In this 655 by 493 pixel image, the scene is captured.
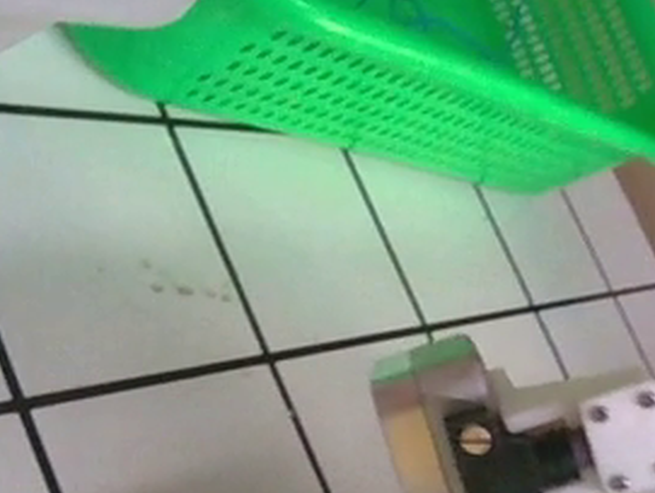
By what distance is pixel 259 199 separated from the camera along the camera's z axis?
0.396 meters

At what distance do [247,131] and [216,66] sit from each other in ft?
0.205

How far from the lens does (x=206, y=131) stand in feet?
1.290

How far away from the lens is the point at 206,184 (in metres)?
0.377

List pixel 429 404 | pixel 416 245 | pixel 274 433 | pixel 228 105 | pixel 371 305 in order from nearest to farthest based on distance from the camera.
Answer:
pixel 429 404, pixel 274 433, pixel 228 105, pixel 371 305, pixel 416 245

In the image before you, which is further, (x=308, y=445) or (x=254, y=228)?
(x=254, y=228)

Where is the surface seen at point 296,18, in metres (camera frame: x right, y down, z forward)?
(-0.008, -0.067, 0.301)

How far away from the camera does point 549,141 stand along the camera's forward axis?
0.458 metres

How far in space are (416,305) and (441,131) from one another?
0.077m

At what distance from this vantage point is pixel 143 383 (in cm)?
30.9

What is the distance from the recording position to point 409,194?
0.473m

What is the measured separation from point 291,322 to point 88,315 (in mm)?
87

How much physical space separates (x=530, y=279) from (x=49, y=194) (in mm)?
278

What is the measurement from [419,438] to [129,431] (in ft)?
0.471

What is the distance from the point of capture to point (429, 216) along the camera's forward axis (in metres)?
0.477

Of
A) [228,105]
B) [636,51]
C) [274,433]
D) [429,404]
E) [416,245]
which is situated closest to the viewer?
[429,404]

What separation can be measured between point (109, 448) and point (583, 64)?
392 millimetres

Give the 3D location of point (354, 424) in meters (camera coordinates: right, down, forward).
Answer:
(0.010, 0.068, 0.364)

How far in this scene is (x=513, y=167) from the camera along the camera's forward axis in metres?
0.493

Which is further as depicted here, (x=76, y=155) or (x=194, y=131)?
(x=194, y=131)

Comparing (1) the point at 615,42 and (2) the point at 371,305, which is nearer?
(2) the point at 371,305

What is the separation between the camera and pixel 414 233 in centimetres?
46.0

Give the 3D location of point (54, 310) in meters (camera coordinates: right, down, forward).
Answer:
(-0.083, 0.020, 0.302)
